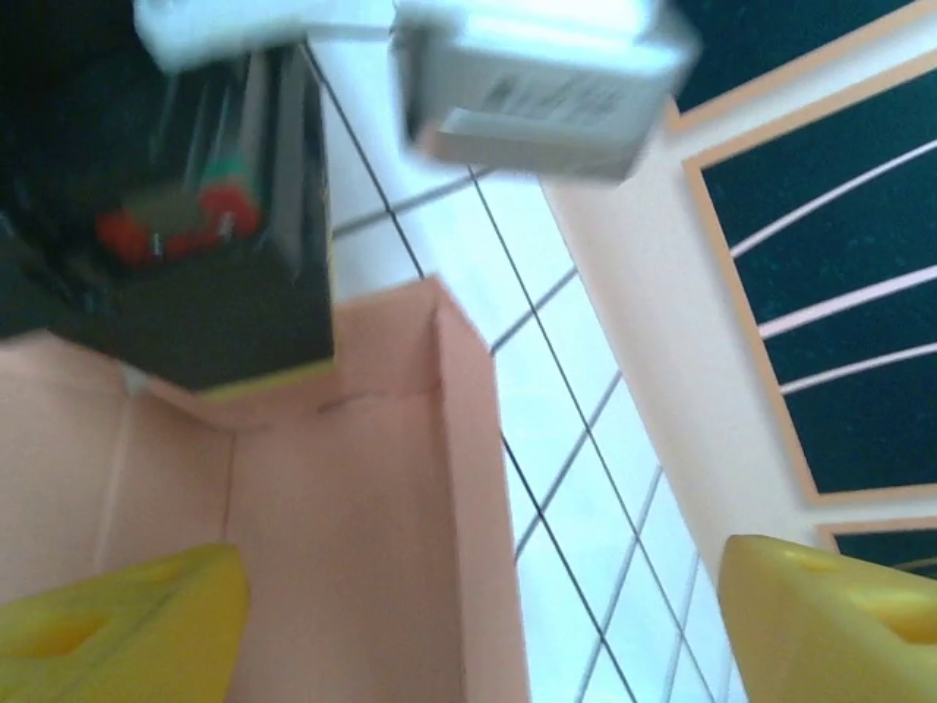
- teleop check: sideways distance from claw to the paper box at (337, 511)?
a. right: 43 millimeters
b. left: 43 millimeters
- b
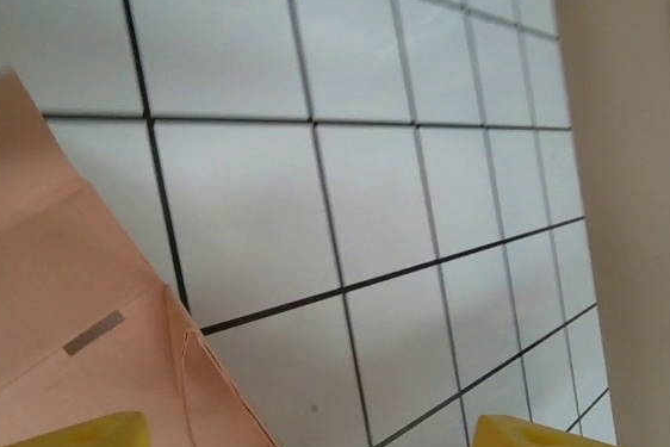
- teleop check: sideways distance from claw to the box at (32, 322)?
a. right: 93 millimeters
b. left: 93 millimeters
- b
